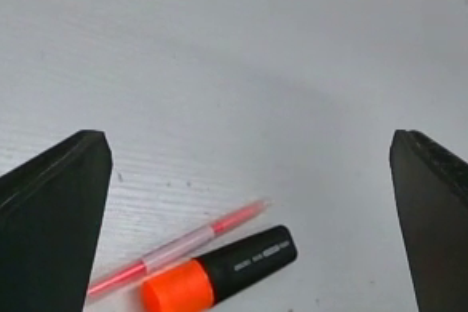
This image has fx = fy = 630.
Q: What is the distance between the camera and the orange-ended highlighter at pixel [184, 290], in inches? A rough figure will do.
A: 12
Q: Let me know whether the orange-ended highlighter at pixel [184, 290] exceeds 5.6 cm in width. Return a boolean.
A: False
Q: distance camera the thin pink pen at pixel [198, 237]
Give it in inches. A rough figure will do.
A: 14
